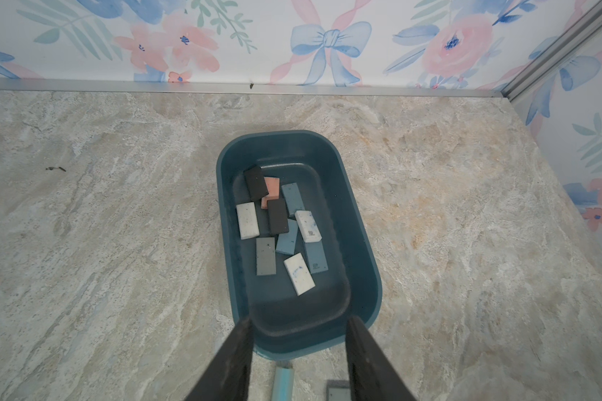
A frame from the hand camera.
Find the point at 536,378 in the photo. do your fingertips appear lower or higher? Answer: higher
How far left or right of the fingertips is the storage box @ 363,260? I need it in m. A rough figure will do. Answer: 0.08 metres right
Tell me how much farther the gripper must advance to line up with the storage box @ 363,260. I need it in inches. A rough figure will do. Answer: 6 inches
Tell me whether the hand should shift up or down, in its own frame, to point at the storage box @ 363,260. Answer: down
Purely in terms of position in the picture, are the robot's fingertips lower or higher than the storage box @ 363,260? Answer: lower
